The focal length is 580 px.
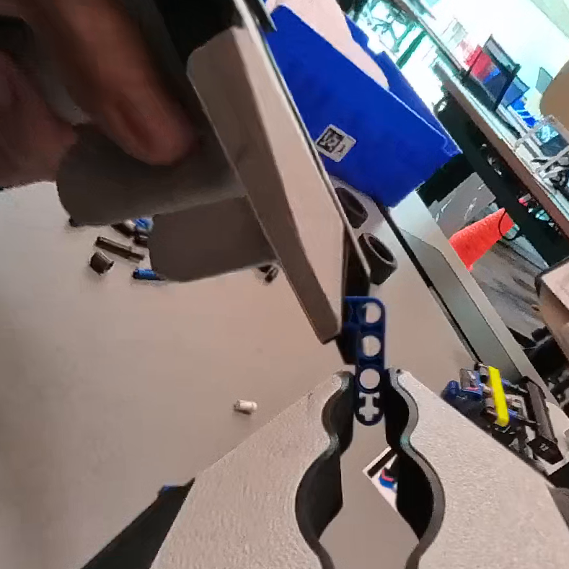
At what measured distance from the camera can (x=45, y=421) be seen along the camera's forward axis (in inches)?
8.78

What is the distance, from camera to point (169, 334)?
0.999 ft

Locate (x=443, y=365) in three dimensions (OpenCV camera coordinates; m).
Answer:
(0.146, 0.076, 0.505)

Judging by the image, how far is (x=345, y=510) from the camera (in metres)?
0.28

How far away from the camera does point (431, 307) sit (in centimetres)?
59.1

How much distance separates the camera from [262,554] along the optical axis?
76 millimetres

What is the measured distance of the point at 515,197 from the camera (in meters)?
2.07

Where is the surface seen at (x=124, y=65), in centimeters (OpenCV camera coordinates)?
(-3.2, -4.4, 14.9)

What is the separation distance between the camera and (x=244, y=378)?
0.32m

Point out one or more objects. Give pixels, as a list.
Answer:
- thin blue beam [367,350]

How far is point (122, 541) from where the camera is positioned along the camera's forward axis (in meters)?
0.08
